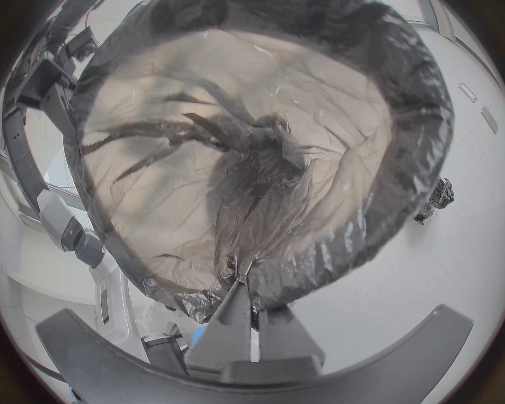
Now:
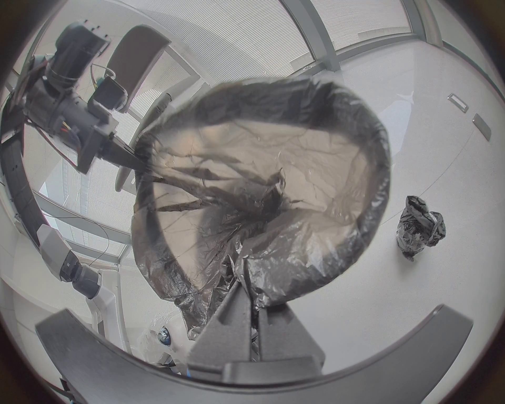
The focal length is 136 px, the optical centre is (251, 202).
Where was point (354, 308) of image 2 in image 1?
[363, 273]
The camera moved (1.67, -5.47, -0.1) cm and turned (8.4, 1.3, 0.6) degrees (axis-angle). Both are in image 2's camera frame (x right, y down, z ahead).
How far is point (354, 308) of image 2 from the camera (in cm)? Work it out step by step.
Same point in image 1: (363, 273)
Lens distortion: too large to triangulate
Depth by eye ≈ 22.7 cm
